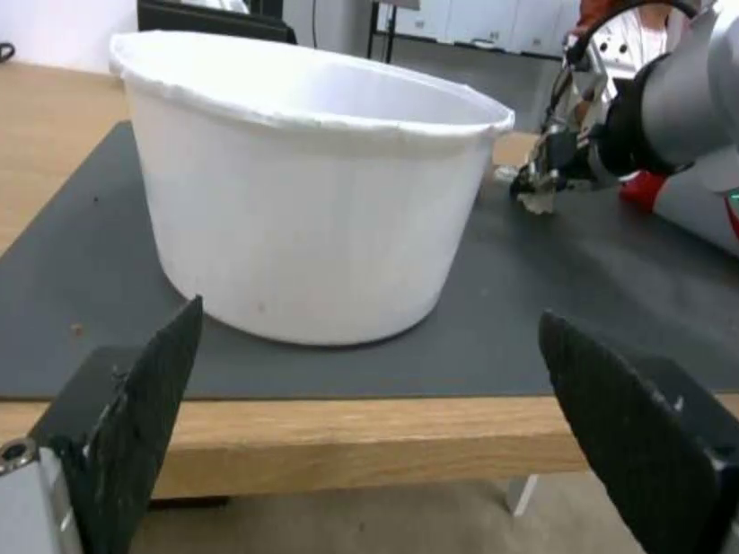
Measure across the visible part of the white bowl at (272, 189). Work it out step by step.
Physical size ≈ 17.5 cm
Edge pixels: (141, 164), (464, 227)
Apparent size = √((464 - 141)² + (227 - 164)²) = 329 px
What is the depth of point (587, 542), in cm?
119.7
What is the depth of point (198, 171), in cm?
19.6
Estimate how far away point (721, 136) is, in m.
0.289
